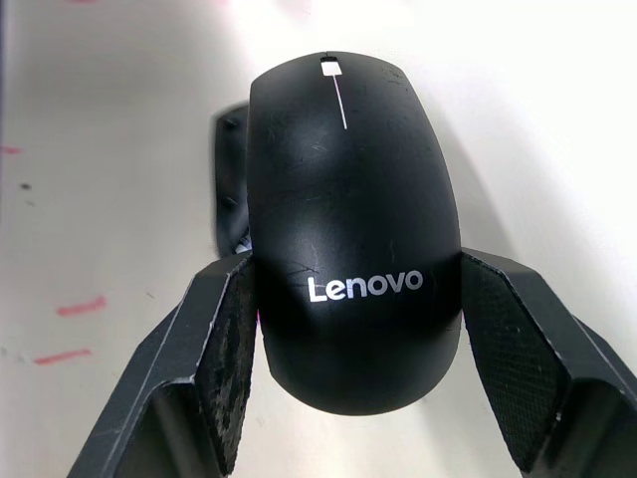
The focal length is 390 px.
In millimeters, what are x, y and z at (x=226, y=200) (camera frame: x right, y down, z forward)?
(-42, -13, 179)

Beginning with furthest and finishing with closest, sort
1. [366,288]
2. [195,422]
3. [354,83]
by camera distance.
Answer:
[354,83], [366,288], [195,422]

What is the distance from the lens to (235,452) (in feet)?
0.24

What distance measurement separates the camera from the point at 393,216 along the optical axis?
0.292 feet

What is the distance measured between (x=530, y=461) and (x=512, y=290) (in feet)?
0.09

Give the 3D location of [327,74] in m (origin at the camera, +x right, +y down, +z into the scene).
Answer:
(0.003, -0.044, 0.111)

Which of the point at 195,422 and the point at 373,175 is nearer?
the point at 195,422

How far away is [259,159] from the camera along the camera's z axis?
105mm

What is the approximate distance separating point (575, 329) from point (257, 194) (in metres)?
0.07

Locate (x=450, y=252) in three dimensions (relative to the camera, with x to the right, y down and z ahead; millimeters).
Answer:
(31, 6, 93)

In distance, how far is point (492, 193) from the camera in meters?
0.21

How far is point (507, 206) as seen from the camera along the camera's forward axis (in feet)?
0.68

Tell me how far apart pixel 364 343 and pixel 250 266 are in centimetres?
3.1

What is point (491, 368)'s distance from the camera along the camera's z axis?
0.08 m

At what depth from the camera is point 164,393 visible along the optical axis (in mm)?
54

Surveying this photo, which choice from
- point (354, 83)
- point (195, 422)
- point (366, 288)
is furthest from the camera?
point (354, 83)

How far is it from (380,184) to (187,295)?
49 mm

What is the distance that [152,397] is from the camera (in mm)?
53

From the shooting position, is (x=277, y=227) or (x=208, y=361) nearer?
(x=208, y=361)

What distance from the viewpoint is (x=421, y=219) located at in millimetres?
92

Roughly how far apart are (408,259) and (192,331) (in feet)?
0.16

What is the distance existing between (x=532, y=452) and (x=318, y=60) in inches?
4.26

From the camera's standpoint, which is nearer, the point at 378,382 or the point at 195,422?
the point at 195,422
